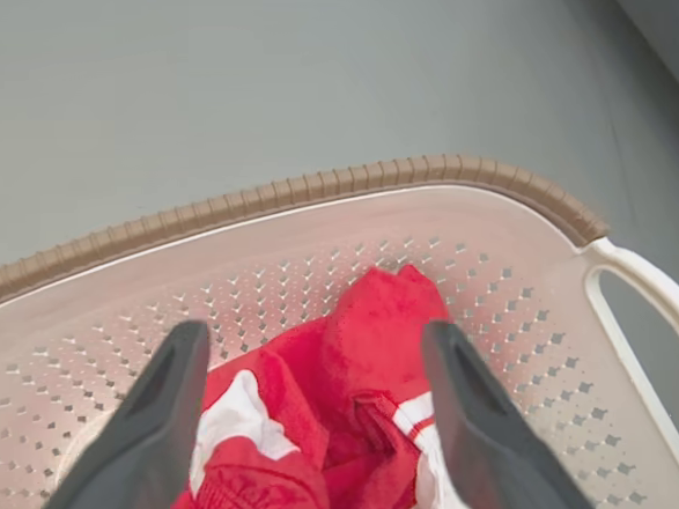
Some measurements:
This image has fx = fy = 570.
Query: Which is closer to the camera if you compare point <419, 433> and point <336, 131>?
Result: point <419, 433>
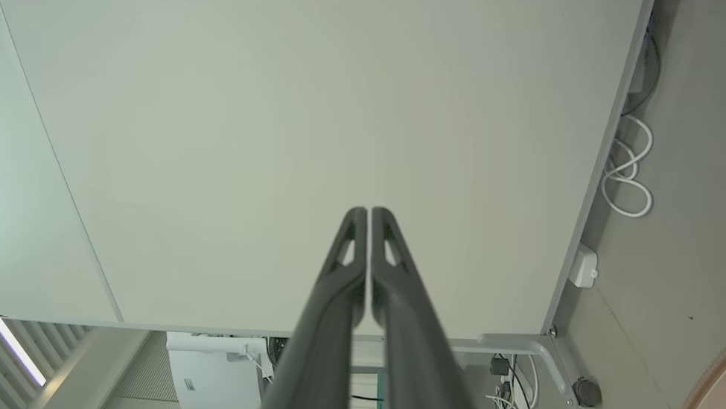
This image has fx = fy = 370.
Query: Which is closer to the camera if you compare point <718, 259> and point <625, 34>?
Result: point <718, 259>
